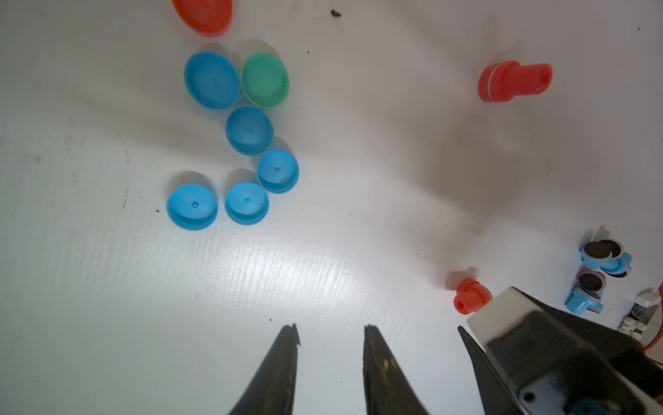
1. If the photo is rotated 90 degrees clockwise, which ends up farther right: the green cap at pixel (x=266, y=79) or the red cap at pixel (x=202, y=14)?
The red cap.
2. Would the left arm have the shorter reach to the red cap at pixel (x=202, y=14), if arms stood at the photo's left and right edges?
Yes.
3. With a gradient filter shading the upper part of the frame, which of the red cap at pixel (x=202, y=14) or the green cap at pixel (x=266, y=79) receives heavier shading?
The red cap.
